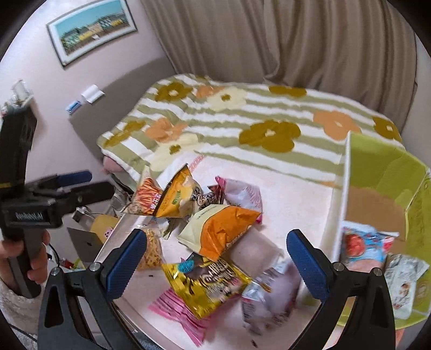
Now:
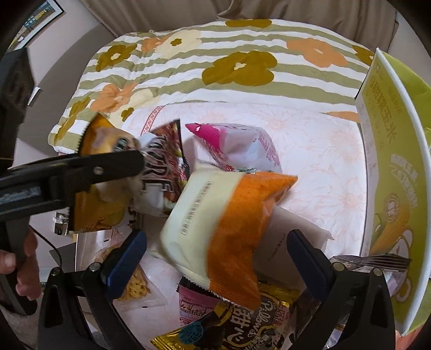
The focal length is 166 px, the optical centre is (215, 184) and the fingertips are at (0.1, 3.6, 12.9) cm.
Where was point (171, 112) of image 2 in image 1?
[209, 163]
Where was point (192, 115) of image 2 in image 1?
[221, 169]
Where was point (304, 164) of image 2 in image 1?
[280, 210]
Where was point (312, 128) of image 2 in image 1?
[294, 189]
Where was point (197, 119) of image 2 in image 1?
[223, 172]
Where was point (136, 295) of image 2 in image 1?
[151, 264]
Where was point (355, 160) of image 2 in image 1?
[320, 213]
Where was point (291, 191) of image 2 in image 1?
[266, 224]
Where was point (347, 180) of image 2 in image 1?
[309, 224]
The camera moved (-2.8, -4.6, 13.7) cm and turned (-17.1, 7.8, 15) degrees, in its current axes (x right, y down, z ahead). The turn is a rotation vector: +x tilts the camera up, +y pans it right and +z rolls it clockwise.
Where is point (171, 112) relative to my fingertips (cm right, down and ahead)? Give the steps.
Same point in image 1: (209, 163)
Lens distortion: small
With the camera's turn undone = (209, 163) rotated by (17.1, -7.8, -15) degrees = (172, 114)
Disparity in y = 114 - 112 = 2 px, too small to triangulate
Depth ≈ 27.1 cm
Right of the camera ≈ -7.8 cm
Down from the camera ≈ -12.9 cm
From the fingertips = (right, down, depth) - fingertips = (-7.8, -12.9, 27.1) - (0.1, 3.6, 12.9) = (-7.9, -16.5, 14.2) cm
Would the fingertips close on that exact spot? no
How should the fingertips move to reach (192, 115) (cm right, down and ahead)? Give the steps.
Same point in image 1: (221, 169)
Lens distortion: small
With the camera's turn undone = (221, 169) rotated by (17.1, -7.8, -15) degrees = (187, 118)
Disparity in x = 187 - 192 = -5 px, too small to triangulate
Depth ≈ 25.8 cm
Right of the camera ≈ -3.8 cm
Down from the camera ≈ -11.5 cm
From the fingertips = (right, down, depth) - fingertips = (-3.8, -11.5, 25.8) - (0.1, 3.6, 12.9) = (-3.9, -15.1, 12.9) cm
Would the fingertips close on that exact spot? no
